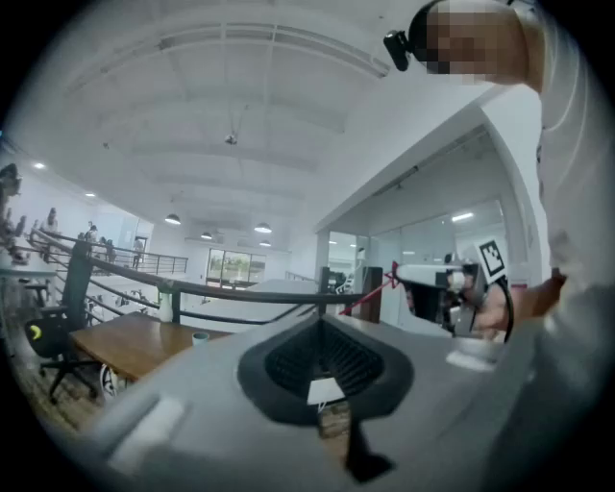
farther from camera: point x=425, y=261 or point x=228, y=157? point x=228, y=157
farther from camera: point x=326, y=146 or point x=197, y=202? point x=197, y=202
farther from camera: point x=201, y=189 or point x=427, y=184? point x=201, y=189
how far between point x=201, y=189 and point x=425, y=261 7.24 m
How far off is point x=306, y=167 from whoever took this picture? 3.58 m
Compute the norm of the vector from point x=427, y=184 to point x=326, y=146. 2.39 m
